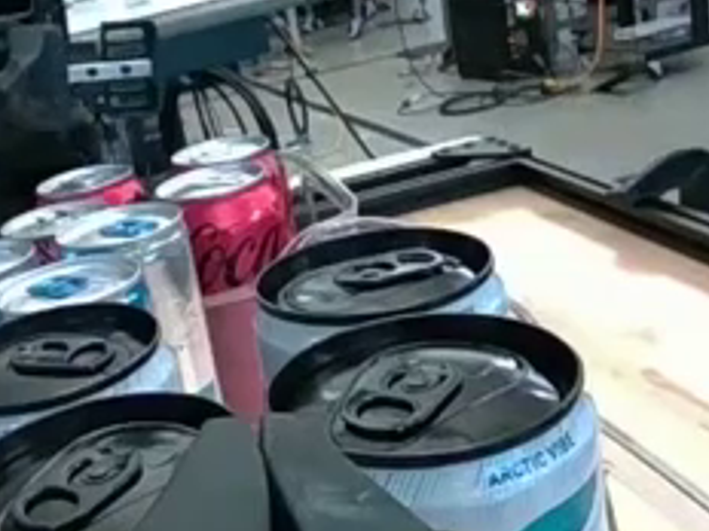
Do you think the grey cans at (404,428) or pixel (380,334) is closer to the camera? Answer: grey cans at (404,428)
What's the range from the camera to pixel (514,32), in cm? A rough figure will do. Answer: 540
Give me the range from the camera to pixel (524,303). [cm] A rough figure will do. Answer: 61
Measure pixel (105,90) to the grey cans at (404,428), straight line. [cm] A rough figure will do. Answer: 45
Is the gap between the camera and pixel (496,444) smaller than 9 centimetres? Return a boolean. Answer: False
